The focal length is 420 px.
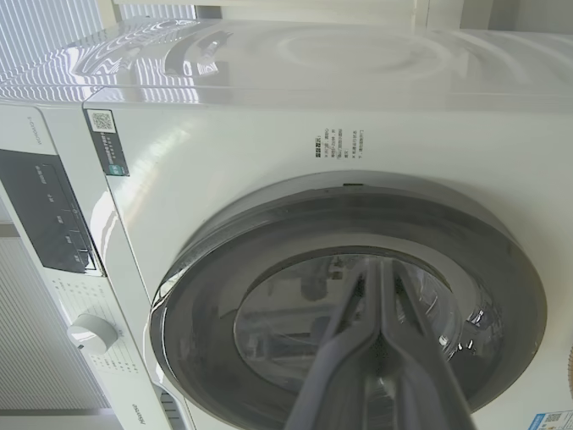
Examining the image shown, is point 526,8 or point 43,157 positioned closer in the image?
point 43,157

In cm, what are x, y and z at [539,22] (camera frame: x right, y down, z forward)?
(57.4, -44.8, 88.2)

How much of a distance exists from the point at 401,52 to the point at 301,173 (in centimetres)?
27.0

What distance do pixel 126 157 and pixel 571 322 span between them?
56.9 centimetres

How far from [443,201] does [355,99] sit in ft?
0.437

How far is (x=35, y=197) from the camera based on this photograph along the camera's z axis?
0.483 meters

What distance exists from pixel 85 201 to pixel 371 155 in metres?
0.295

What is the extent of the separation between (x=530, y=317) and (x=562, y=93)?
0.261 m

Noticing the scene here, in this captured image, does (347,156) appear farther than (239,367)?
No

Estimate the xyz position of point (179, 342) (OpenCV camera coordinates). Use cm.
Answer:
(-12.4, 15.0, 51.1)

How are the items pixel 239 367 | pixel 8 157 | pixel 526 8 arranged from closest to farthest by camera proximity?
pixel 8 157
pixel 239 367
pixel 526 8

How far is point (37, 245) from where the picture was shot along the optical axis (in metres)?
0.519

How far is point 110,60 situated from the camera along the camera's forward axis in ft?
1.716

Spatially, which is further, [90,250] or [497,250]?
[90,250]

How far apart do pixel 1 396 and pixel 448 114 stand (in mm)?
2359

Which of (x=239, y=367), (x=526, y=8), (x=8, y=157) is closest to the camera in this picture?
(x=8, y=157)

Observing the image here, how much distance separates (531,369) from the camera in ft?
1.788

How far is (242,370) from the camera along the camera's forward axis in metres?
0.593

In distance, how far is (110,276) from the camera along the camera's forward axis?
1.713ft

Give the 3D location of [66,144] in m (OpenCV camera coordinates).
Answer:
(-0.205, -0.066, 0.439)

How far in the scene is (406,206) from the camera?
39.0 cm

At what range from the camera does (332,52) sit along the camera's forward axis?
0.554 metres

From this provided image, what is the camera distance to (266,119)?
40.1 cm
